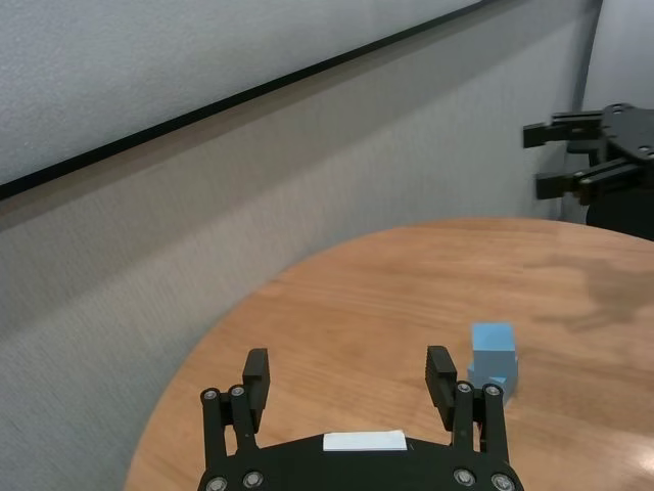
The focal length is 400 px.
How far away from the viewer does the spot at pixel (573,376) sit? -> ~32.9 cm
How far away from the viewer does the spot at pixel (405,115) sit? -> ~69.7 cm
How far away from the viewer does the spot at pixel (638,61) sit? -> ~106.7 cm
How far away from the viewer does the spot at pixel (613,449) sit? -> ~27.6 cm
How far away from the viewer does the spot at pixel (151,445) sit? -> ~37.8 cm
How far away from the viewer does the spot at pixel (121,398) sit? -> ~46.4 cm
